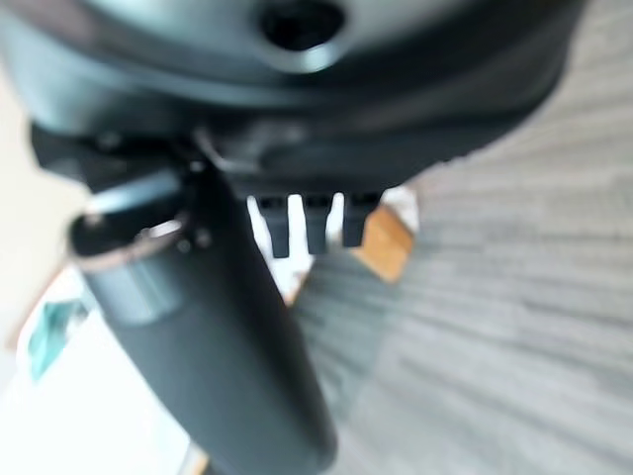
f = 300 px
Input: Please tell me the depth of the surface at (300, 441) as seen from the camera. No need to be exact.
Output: 7 cm
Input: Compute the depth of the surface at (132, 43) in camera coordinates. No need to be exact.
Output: 4 cm
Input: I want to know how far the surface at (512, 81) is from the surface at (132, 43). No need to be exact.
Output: 6 cm
